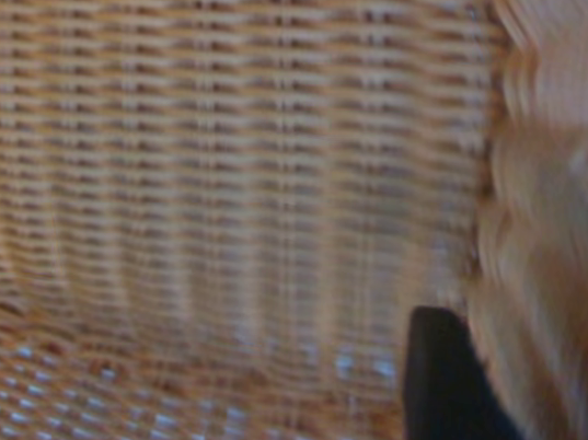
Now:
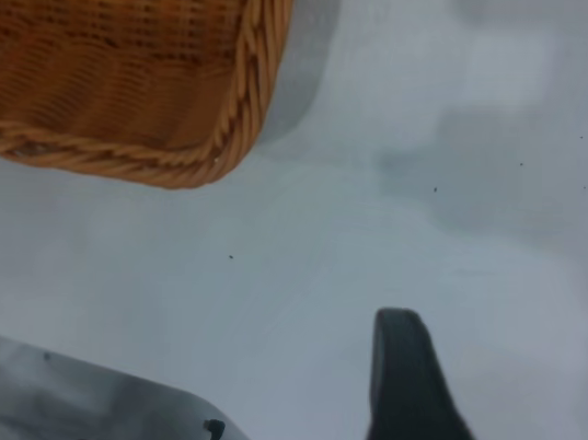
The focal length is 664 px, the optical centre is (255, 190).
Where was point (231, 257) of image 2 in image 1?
out of view
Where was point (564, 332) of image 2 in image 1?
out of view
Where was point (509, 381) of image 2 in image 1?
out of view
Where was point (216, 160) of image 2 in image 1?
out of view
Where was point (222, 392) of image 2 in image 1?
out of view
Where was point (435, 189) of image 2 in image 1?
out of view
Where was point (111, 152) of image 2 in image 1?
out of view
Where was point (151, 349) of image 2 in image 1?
out of view
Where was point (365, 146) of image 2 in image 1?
out of view
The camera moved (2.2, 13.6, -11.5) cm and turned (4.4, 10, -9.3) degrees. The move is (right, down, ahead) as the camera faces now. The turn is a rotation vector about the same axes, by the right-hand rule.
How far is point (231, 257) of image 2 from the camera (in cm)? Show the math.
In image 1: out of view, so can't triangulate
Estimated depth ≈ 34.4 cm
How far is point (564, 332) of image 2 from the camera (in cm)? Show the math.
In image 1: out of view, so can't triangulate
Estimated depth ≈ 31.1 cm
